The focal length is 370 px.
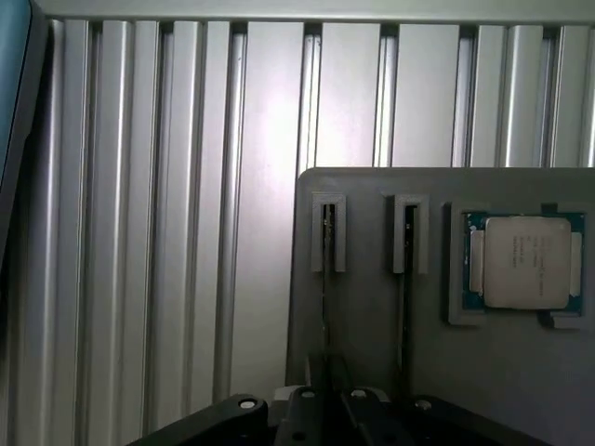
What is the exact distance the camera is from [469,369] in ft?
0.605

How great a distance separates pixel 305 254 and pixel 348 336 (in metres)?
0.048

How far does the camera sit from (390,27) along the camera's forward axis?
0.630 ft

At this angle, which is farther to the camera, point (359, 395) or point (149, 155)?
point (149, 155)

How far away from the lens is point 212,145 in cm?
19.7

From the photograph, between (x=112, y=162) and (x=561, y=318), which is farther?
(x=112, y=162)

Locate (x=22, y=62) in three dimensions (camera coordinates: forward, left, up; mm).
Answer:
(175, 132, 80)

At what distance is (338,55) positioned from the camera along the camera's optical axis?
0.192 meters

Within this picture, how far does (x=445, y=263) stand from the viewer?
0.598 ft

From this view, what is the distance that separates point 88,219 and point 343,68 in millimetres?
162

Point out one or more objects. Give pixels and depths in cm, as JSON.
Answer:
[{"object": "grey holder", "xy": [372, 353], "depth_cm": 18.7}, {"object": "square silver processor", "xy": [527, 261], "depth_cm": 16.9}]

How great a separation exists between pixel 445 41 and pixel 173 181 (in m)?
0.162

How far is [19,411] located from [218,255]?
14.6 centimetres

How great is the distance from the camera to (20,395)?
0.206 m

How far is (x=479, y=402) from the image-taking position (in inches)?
7.26

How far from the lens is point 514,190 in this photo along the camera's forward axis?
0.180 metres

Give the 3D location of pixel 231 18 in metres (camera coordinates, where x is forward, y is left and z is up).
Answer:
(0.196, 0.035, 0.113)

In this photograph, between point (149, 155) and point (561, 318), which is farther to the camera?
point (149, 155)
